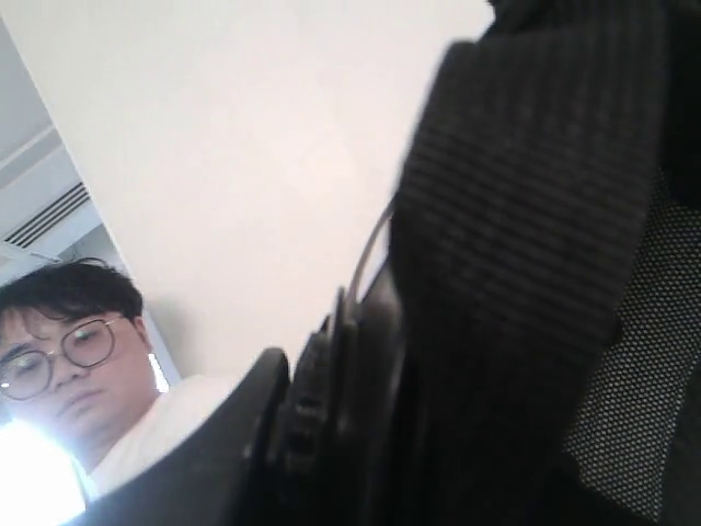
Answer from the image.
* **depth reading for pixel (59, 255):** 2900 millimetres
* **estimated depth of pixel (71, 251):** 2906 millimetres
* **direct distance pixel (71, 251)–pixel (240, 254):** 2464 millimetres
* **pixel (272, 91) z distance from camera:** 802 millimetres
* **measured depth of pixel (256, 386):** 96 millimetres
* **depth to pixel (444, 450):** 68 millimetres
* **distance from camera to pixel (240, 254):** 822 millimetres
